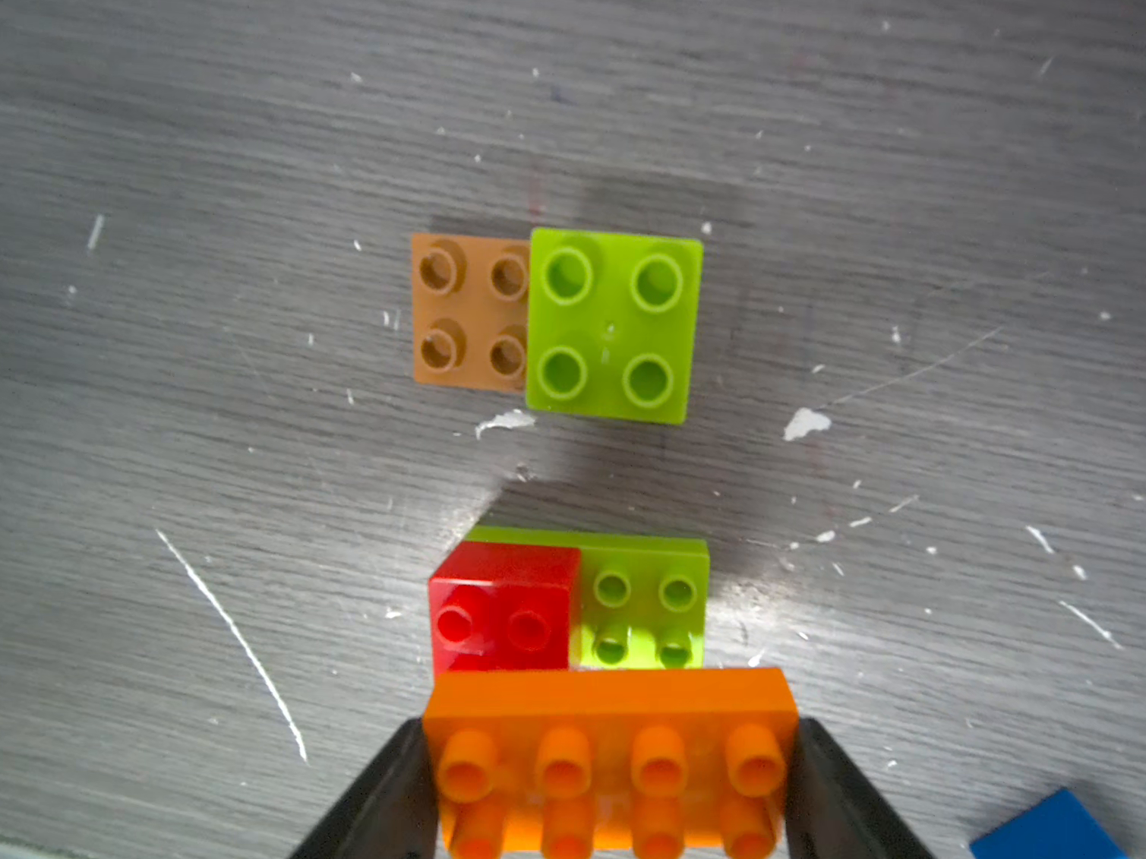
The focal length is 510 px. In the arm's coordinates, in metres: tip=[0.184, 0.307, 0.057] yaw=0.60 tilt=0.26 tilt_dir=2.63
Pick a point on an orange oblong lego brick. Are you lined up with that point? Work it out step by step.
Orange oblong lego brick: pixel (607, 769)
Going straight down, the gripper lands at: (631, 742)
Error right in the image ~ -0.003 m
Error up in the image ~ 0.002 m
Image right, in the arm's axes = (cos(yaw), sin(yaw)) = (cos(0.60), sin(0.60)) = (0.825, 0.565)
Image up, in the arm's axes = (-sin(yaw), cos(yaw)) = (-0.565, 0.825)
Move = error right * image right + error up * image up = -0.003 * (0.825, 0.565) + 0.002 * (-0.565, 0.825) = (-0.004, 0.000) m
Goal = tip + move = (0.184, 0.307) + (-0.004, 0.000) = (0.180, 0.307) m
Length of the move = sqrt((-0.004)**2 + 0.000**2) = 0.004 m
Lined up (within 0.02 m)? 0.004 < 0.02, so yes
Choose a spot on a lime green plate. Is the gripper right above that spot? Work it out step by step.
Lime green plate: pixel (645, 602)
Going straight down, the gripper lands at: (631, 742)
Error right in the image ~ 0.000 m
Error up in the image ~ 0.010 m
Image right, in the arm's axes = (cos(yaw), sin(yaw)) = (cos(0.60), sin(0.60)) = (0.825, 0.565)
Image up, in the arm's axes = (-sin(yaw), cos(yaw)) = (-0.565, 0.825)
Move = error right * image right + error up * image up = 0.000 * (0.825, 0.565) + 0.010 * (-0.565, 0.825) = (-0.006, 0.008) m
Goal = tip + move = (0.184, 0.307) + (-0.006, 0.008) = (0.178, 0.315) m
Length of the move = sqrt((-0.006)**2 + 0.008**2) = 0.010 m
Lined up (within 0.02 m)? 0.010 < 0.02, so yes
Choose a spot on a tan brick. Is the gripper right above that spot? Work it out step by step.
Tan brick: pixel (470, 321)
Going straight down, the gripper lands at: (631, 742)
Error right in the image ~ -0.041 m
Error up in the image ~ 0.071 m
Image right, in the arm's axes = (cos(yaw), sin(yaw)) = (cos(0.60), sin(0.60)) = (0.825, 0.565)
Image up, in the arm's axes = (-sin(yaw), cos(yaw)) = (-0.565, 0.825)
Move = error right * image right + error up * image up = -0.041 * (0.825, 0.565) + 0.071 * (-0.565, 0.825) = (-0.074, 0.035) m
Goal = tip + move = (0.184, 0.307) + (-0.074, 0.035) = (0.110, 0.342) m
Length of the move = sqrt((-0.074)**2 + 0.035**2) = 0.082 m
Lined up (within 0.02 m)? 0.082 >= 0.02, so no
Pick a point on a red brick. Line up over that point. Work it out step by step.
Red brick: pixel (500, 606)
Going straight down, the gripper lands at: (631, 742)
Error right in the image ~ -0.030 m
Error up in the image ~ 0.016 m
Image right, in the arm's axes = (cos(yaw), sin(yaw)) = (cos(0.60), sin(0.60)) = (0.825, 0.565)
Image up, in the arm's axes = (-sin(yaw), cos(yaw)) = (-0.565, 0.825)
Move = error right * image right + error up * image up = -0.030 * (0.825, 0.565) + 0.016 * (-0.565, 0.825) = (-0.034, -0.004) m
Goal = tip + move = (0.184, 0.307) + (-0.034, -0.004) = (0.150, 0.303) m
Length of the move = sqrt((-0.034)**2 + (-0.004)**2) = 0.034 m
Lined up to begin with (within 0.02 m)? 0.034 >= 0.02, so no
